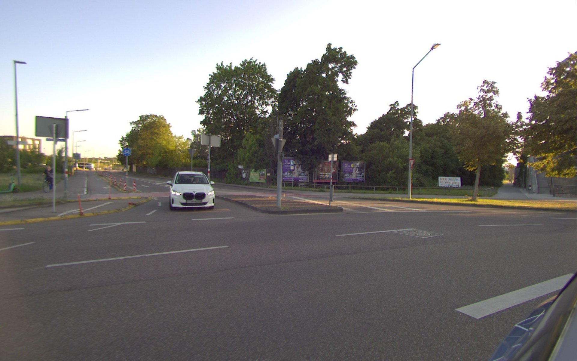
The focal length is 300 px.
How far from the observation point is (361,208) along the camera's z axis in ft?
47.3

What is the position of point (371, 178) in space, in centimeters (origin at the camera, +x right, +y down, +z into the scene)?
(1139, 24, 3902)

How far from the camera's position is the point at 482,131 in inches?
817

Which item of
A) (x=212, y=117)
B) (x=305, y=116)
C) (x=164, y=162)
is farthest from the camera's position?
(x=164, y=162)

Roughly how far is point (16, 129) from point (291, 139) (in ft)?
75.5

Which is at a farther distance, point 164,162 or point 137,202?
point 164,162

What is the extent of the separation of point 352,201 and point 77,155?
8382cm

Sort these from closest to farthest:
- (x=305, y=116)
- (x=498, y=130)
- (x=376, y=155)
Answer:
(x=498, y=130), (x=305, y=116), (x=376, y=155)

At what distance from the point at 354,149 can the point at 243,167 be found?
51.9ft

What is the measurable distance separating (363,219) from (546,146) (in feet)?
70.0

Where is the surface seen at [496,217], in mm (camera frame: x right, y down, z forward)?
(8798, 1600, 12363)

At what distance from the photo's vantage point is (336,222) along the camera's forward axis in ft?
32.3

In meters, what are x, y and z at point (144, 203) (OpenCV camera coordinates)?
(-6.71, 1.22, 14.26)

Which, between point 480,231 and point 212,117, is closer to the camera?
point 480,231

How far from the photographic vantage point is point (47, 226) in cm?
812

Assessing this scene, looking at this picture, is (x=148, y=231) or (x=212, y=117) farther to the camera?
(x=212, y=117)

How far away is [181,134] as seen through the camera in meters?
64.7

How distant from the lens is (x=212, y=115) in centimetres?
4898

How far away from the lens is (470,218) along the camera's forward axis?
447 inches

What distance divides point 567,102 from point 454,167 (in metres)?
44.1

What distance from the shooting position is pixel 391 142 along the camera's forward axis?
4151cm

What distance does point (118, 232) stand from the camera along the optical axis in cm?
744

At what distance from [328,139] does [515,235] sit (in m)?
23.8
